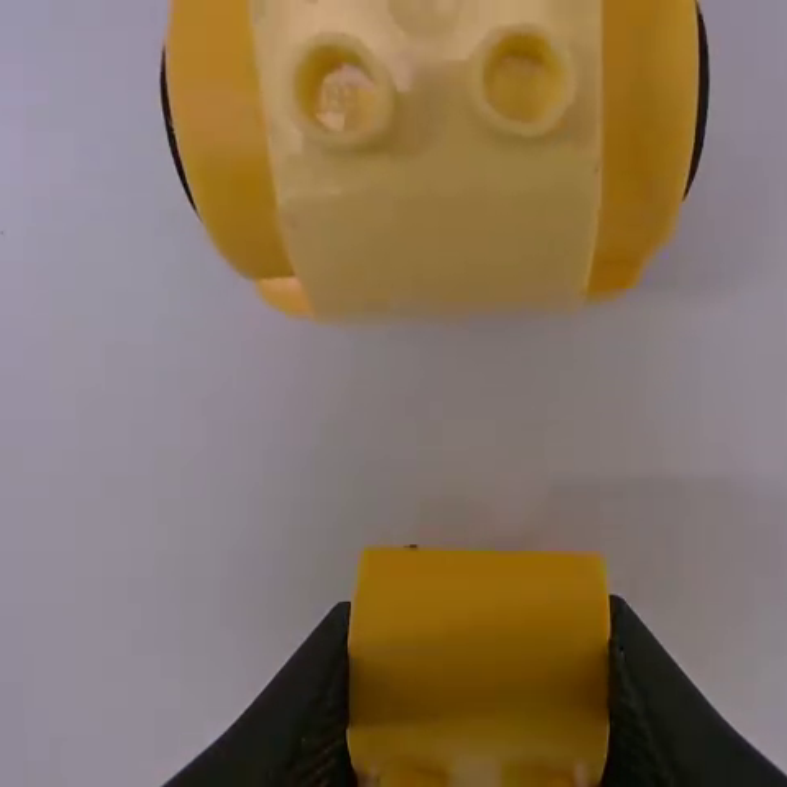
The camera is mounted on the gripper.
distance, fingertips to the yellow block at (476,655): 1.5 centimeters
